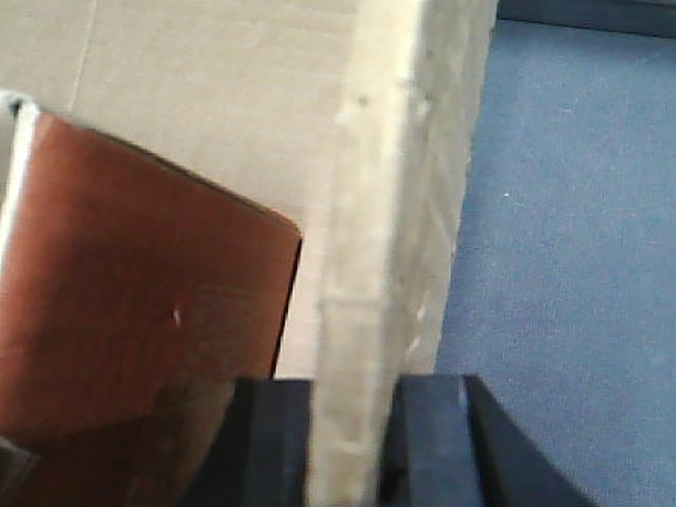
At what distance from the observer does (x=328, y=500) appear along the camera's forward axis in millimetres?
85

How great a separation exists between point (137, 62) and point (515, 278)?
35.2cm

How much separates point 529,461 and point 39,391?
0.256 ft

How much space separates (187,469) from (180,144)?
0.14 metres

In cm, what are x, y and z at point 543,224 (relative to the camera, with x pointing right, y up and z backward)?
(16.0, 2.3, -58.4)

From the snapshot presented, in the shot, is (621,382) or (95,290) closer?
(95,290)

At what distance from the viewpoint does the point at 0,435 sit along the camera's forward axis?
0.12 meters

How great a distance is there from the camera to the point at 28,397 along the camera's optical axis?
0.12m

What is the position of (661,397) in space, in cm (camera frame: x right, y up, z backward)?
(21.8, -9.7, -51.2)

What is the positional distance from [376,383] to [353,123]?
3.0 centimetres

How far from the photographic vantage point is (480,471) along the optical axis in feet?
0.29

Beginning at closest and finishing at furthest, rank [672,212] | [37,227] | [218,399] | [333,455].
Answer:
1. [333,455]
2. [37,227]
3. [218,399]
4. [672,212]

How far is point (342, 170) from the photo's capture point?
3.29 inches

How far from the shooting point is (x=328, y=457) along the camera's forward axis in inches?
3.38

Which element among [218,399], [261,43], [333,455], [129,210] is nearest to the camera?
[333,455]

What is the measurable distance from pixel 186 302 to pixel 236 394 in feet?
0.21

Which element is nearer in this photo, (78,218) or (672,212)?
(78,218)

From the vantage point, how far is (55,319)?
0.404ft

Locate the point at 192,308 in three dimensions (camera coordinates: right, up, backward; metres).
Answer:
(-0.032, -0.012, -0.166)

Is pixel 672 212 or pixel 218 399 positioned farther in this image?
pixel 672 212

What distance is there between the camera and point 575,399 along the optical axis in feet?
1.71

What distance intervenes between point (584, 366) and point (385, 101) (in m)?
0.49

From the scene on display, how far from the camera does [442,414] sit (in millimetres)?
97
